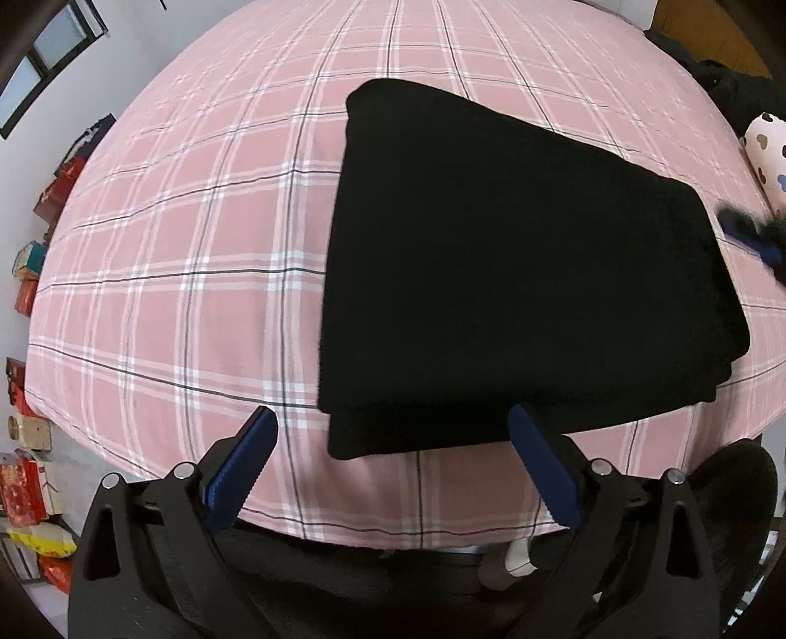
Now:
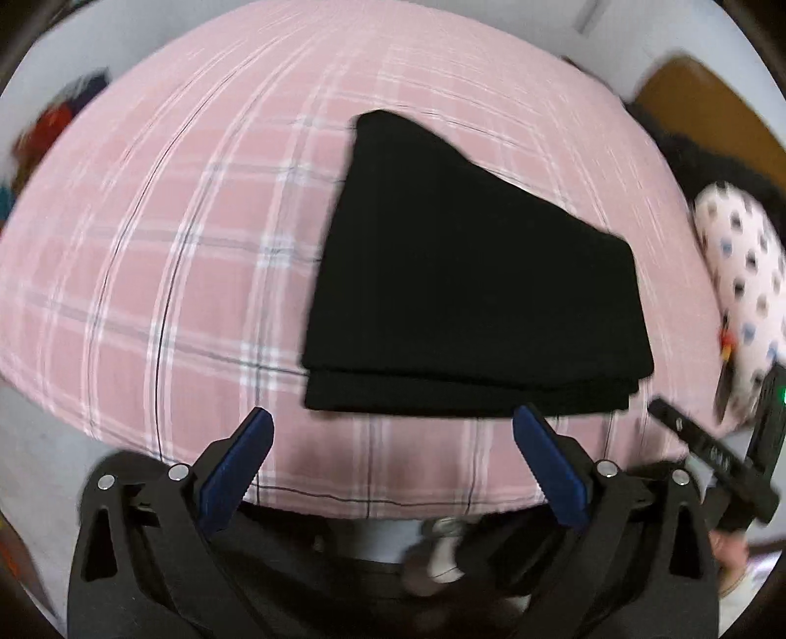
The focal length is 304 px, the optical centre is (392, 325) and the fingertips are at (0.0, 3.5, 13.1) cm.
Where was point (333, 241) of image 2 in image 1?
[335, 245]
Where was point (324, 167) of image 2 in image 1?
[327, 160]
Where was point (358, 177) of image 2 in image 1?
[355, 162]
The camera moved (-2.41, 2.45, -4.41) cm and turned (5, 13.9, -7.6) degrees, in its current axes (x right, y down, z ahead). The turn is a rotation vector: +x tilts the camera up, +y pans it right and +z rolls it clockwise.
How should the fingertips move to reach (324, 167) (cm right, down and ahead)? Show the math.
Match in image 1: (327, 160)
Lens distortion: too large to triangulate
Estimated depth ~ 27.3 cm
Right of the camera ~ -6.9 cm
Down from the camera ~ -16.0 cm
Offset = (right, down, depth) - fingertips = (-6.9, -16.0, 27.3) - (0.0, 3.5, 13.1) = (-6.9, -19.5, 14.2) cm
Between the fingers? no
